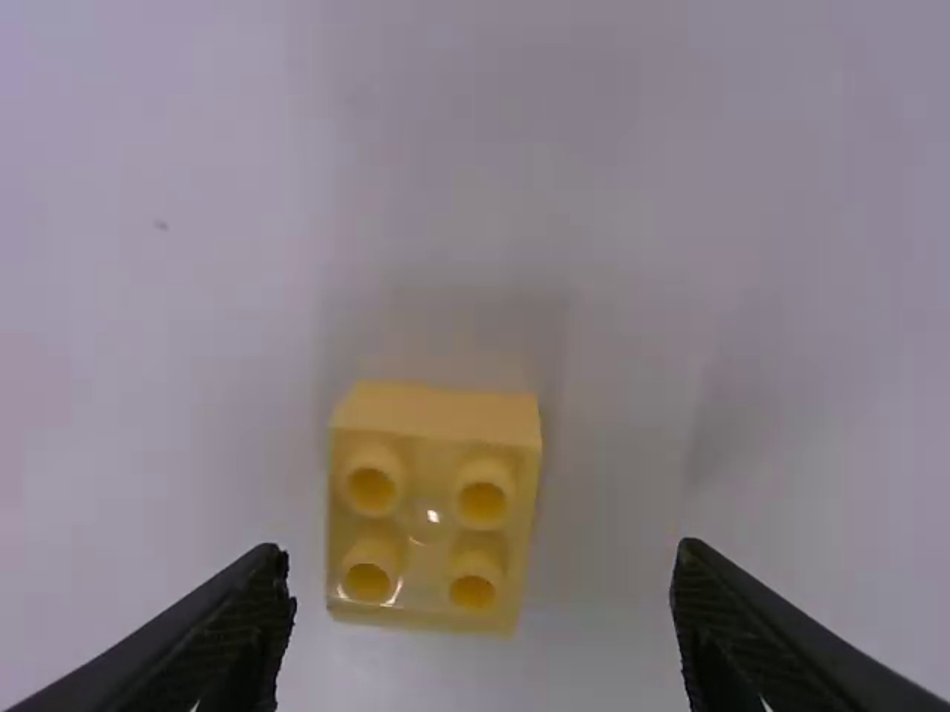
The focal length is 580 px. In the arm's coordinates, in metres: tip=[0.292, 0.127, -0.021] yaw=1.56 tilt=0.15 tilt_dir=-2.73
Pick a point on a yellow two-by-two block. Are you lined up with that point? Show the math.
Yellow two-by-two block: at (432, 512)
Going straight down, the gripper lands at: (481, 575)
Gap right in the picture ~ -0.007 m
Gap up in the picture ~ 0.014 m
Picture right, in the arm's axes = (cos(yaw), sin(yaw)) = (cos(1.56), sin(1.56)) = (0.011, 1.000)
Picture up, in the arm's axes = (-sin(yaw), cos(yaw)) = (-1.000, 0.011)
Move = gap right * picture right + gap up * picture up = -0.007 * (0.011, 1.000) + 0.014 * (-1.000, 0.011) = (-0.014, -0.007) m
Target = tip + move = (0.292, 0.127) + (-0.014, -0.007) = (0.278, 0.120) m
Length of the move = sqrt((-0.014)**2 + (-0.007)**2) = 0.016 m
Lined up (within 0.02 m)? 0.016 < 0.02, so yes
